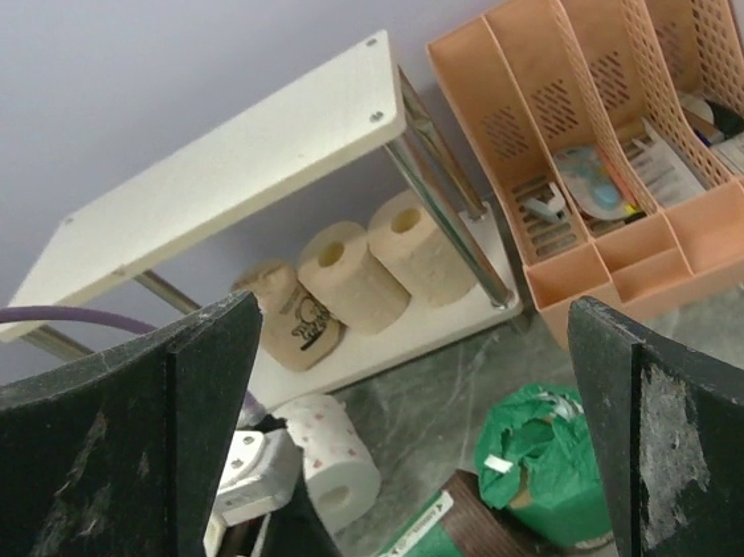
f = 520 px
Query: Is the label to the right of the robot's fingers? (yes/no)
Result: yes
Query: If we want the gripper closer to the green roll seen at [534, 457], do we nudge it right or left?
Result: right
